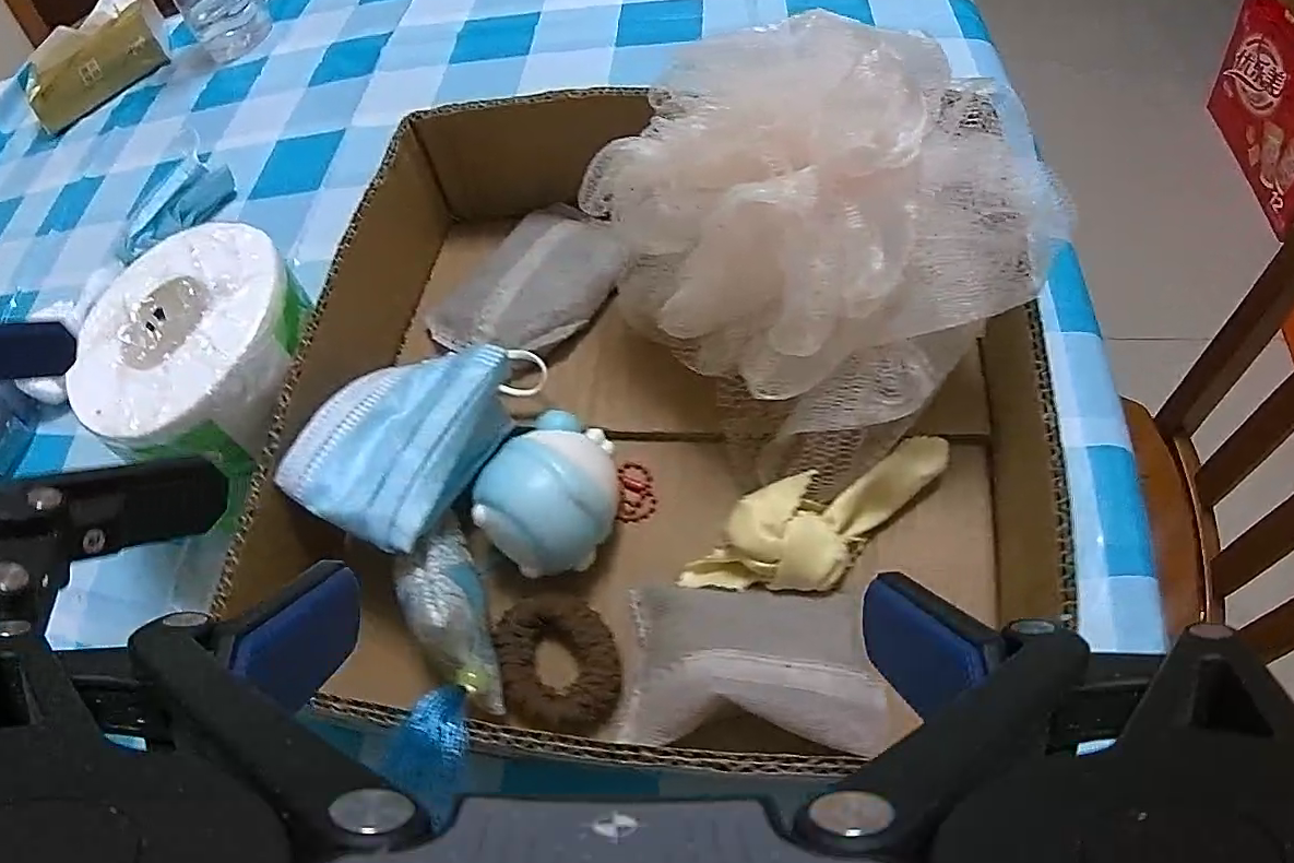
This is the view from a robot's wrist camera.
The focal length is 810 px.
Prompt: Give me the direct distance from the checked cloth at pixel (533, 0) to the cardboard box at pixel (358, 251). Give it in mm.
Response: 316

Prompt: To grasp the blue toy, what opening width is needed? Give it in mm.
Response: 53

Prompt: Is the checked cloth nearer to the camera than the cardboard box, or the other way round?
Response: cardboard box

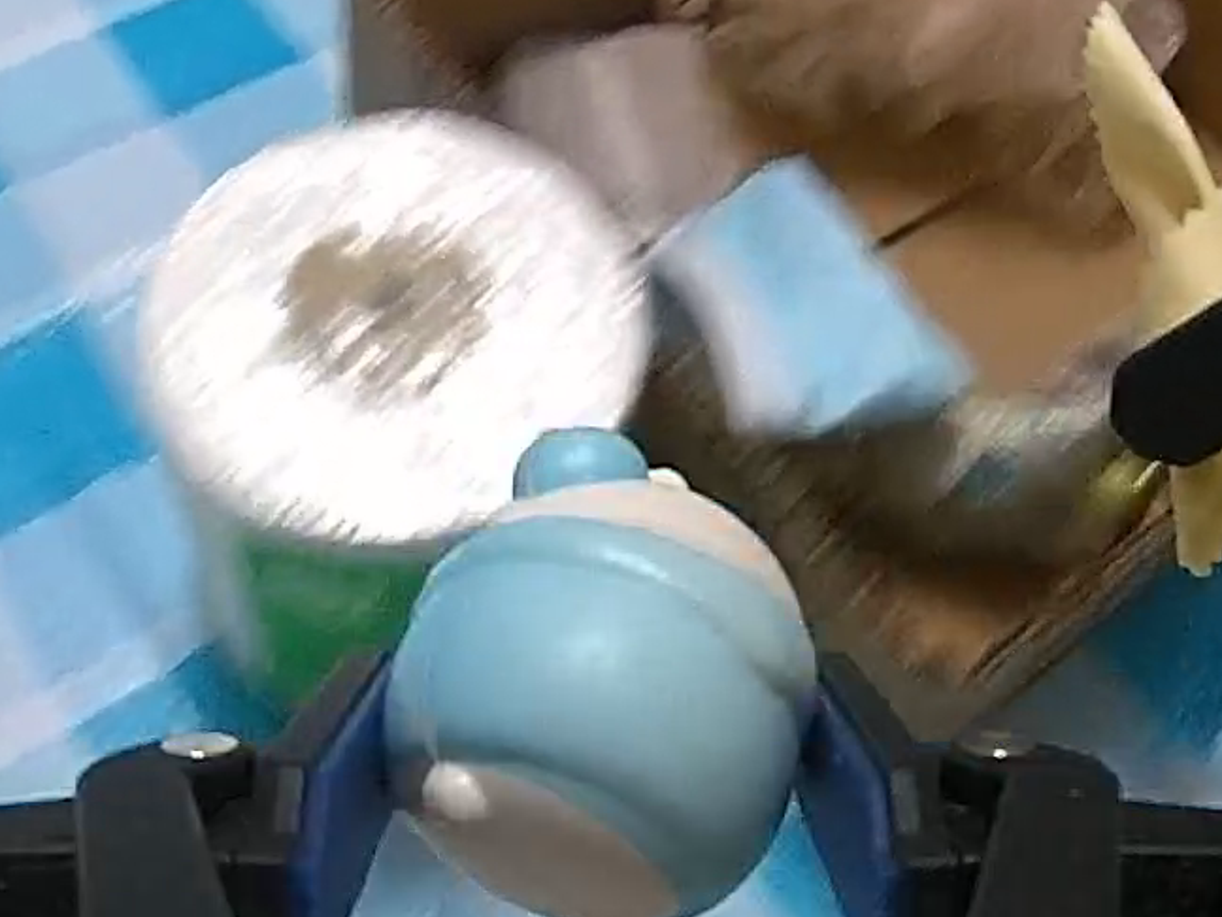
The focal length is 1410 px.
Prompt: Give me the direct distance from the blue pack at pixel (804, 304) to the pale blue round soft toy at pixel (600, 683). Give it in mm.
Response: 207

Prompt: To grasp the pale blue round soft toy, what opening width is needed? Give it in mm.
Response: 42

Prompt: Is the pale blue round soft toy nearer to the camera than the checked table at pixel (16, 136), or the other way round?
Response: pale blue round soft toy

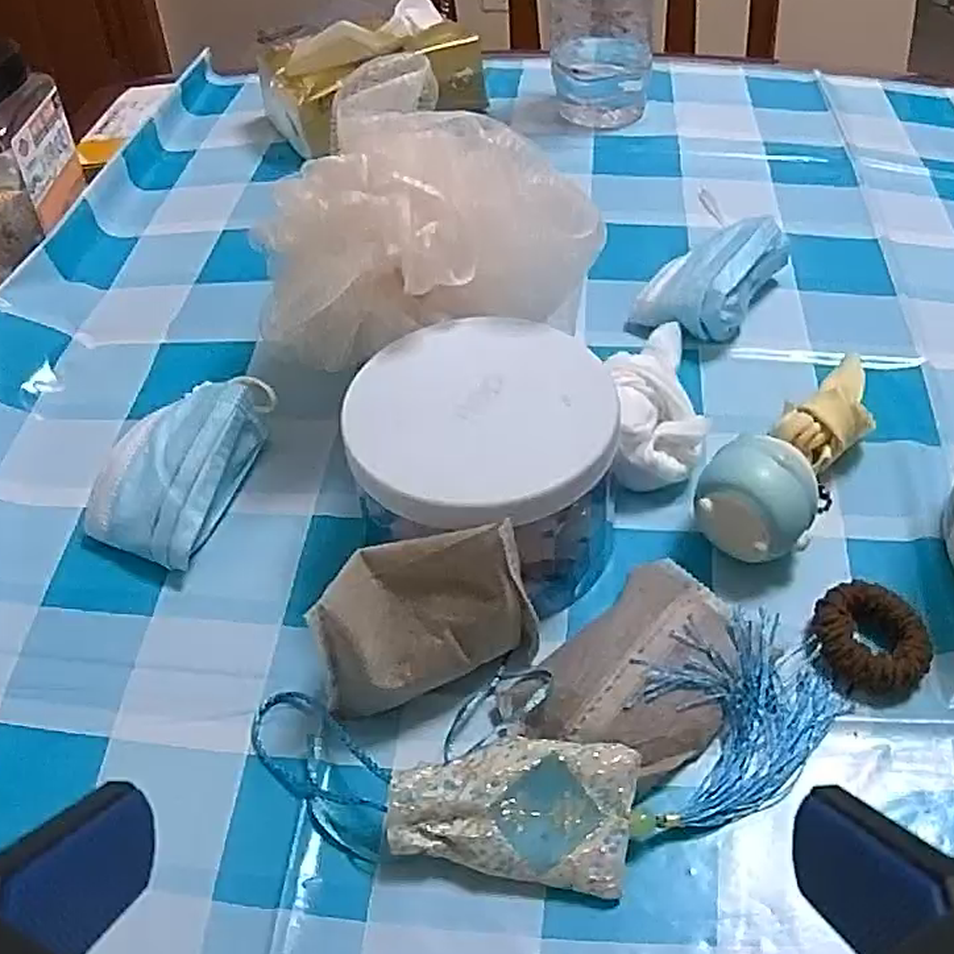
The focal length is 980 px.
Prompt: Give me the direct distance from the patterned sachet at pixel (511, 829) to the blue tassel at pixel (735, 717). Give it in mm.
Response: 93

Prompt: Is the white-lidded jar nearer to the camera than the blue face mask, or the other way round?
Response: white-lidded jar

